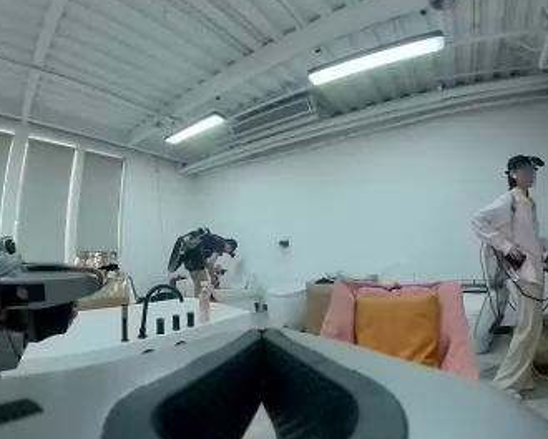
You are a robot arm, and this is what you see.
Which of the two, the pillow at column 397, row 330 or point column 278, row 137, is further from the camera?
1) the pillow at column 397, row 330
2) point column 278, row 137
2)
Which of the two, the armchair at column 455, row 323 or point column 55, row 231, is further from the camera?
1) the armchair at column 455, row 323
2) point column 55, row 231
2)
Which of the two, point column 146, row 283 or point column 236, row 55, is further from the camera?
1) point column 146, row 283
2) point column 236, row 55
1)
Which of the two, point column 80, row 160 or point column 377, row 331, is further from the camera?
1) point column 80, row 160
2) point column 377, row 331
1)
